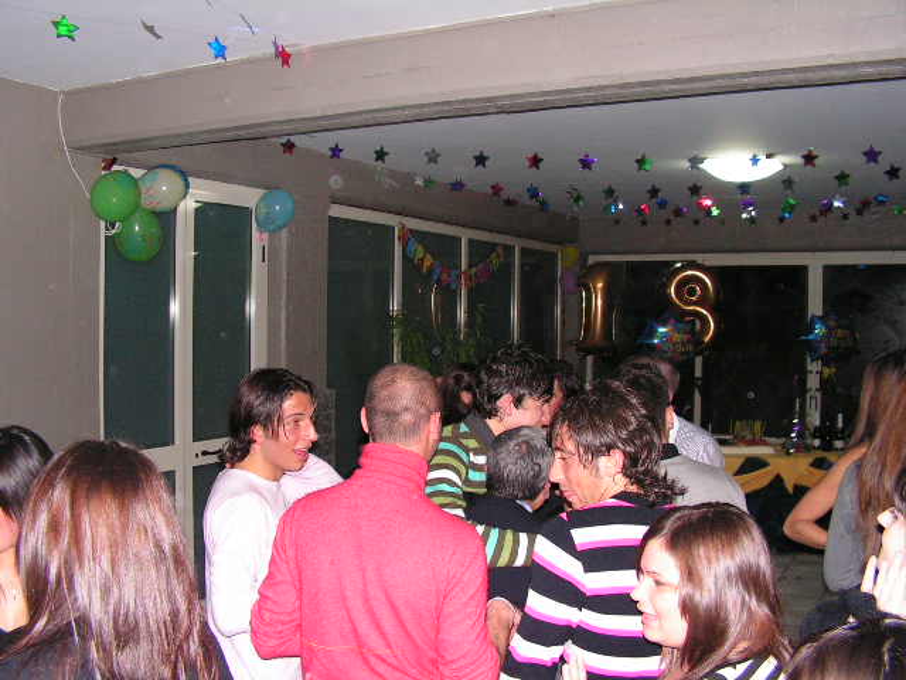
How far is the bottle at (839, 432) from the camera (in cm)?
740.0
